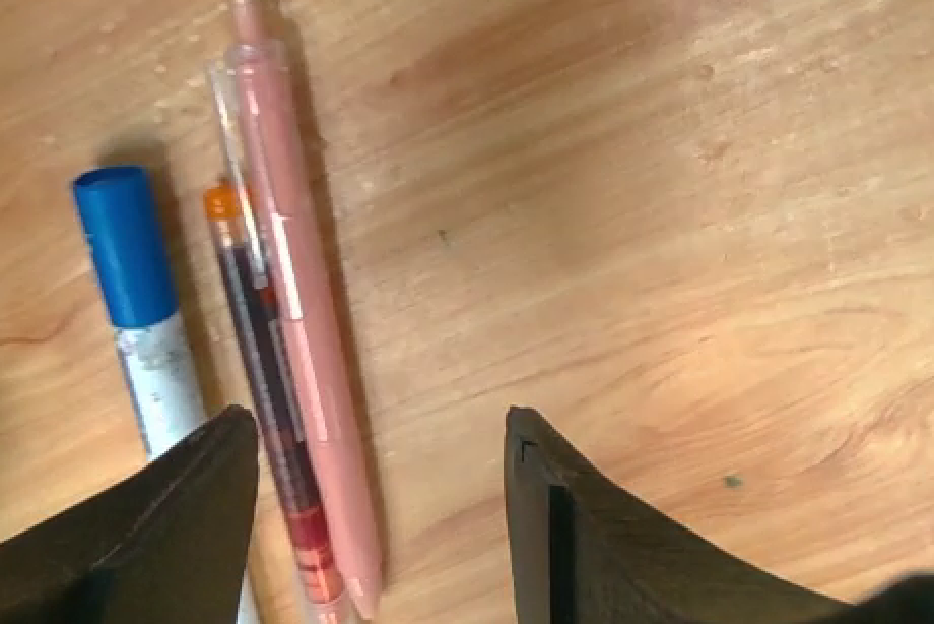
the pen at (329,618) L-R distance from jaws: left: 15 millimeters
the pen at (329,618) camera range: 218 millimeters
